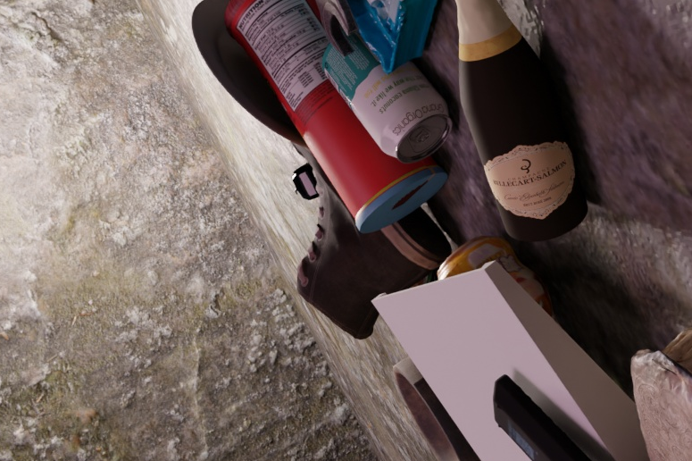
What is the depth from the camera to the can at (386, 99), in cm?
57.7
